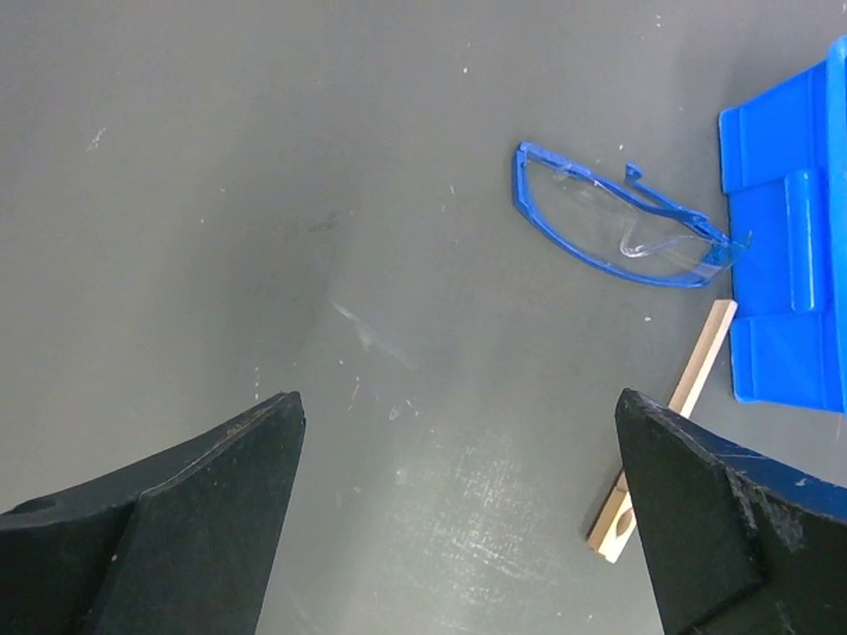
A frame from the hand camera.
### L/R offset to the blue bin seen at (814, 278) from the tips? No need to be exact.
19 cm right

### Project the fingertip-to-blue bin seen at (814, 278) vector onto the approach axis: how long is it? No need to be exact.
13 cm

